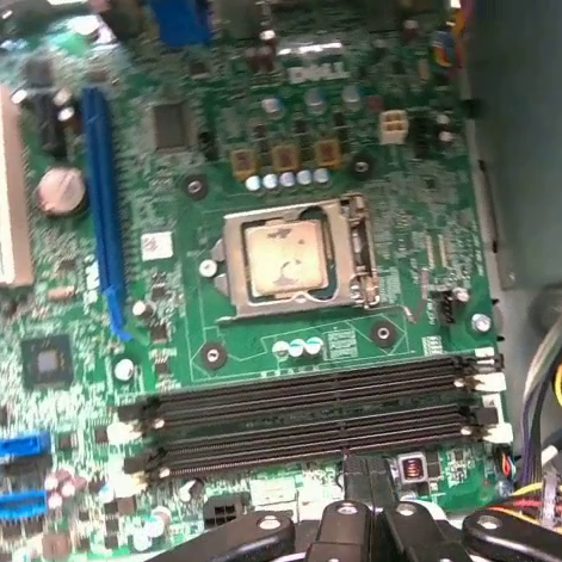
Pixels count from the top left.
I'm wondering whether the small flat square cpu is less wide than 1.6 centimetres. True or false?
False
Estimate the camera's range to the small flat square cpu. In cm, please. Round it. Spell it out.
Twenty centimetres
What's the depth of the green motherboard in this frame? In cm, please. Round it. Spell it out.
Twenty-one centimetres
